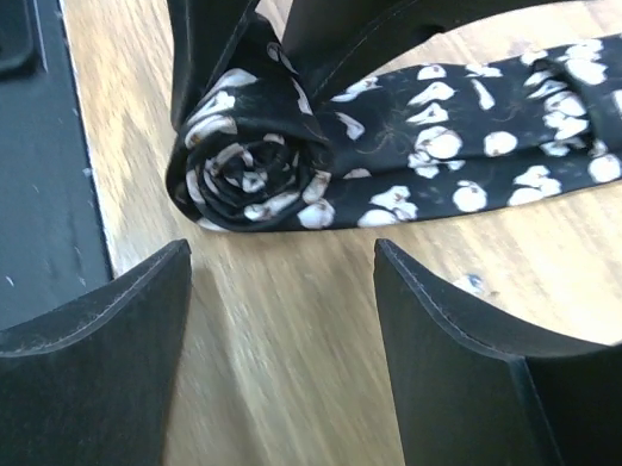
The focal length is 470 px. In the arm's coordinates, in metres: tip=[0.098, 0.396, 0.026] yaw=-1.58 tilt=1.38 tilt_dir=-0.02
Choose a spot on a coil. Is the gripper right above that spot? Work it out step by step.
Coil: pixel (250, 173)
Spot straight below the gripper: (278, 266)
Gap right in the image ≈ -0.009 m
Gap up in the image ≈ 0.018 m
Image right, in the arm's axes = (cos(yaw), sin(yaw)) = (cos(-1.58), sin(-1.58)) = (-0.009, -1.000)
Image up, in the arm's axes = (-sin(yaw), cos(yaw)) = (1.000, -0.009)
Move = gap right * image right + gap up * image up = -0.009 * (-0.009, -1.000) + 0.018 * (1.000, -0.009) = (0.018, 0.009) m
Target = tip + move = (0.098, 0.396) + (0.018, 0.009) = (0.116, 0.405) m
Distance to move = sqrt(0.018^2 + 0.009^2) = 0.02012 m
Lined up (within 0.02 m)? 0.02012 >= 0.02, so no
